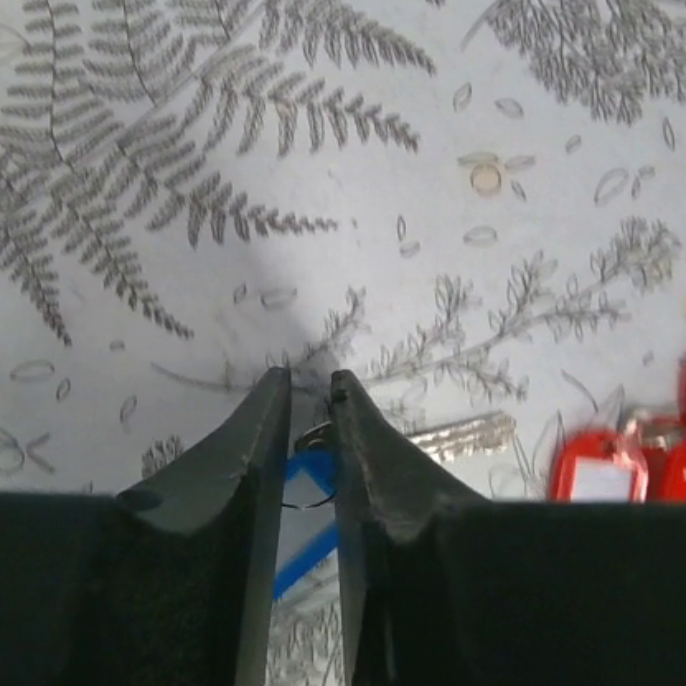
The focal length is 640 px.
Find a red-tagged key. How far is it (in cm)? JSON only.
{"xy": [601, 467], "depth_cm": 15.2}
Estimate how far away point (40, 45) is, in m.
0.152
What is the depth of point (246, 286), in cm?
15.3
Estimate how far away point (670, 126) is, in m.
0.162
